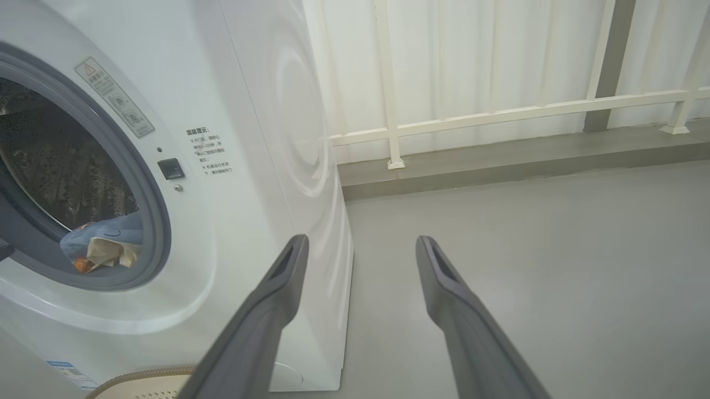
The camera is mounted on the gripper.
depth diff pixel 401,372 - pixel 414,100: -635mm.
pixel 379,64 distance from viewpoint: 1093mm.
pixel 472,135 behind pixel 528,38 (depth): 278mm.
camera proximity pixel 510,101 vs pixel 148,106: Pixel 148,106.
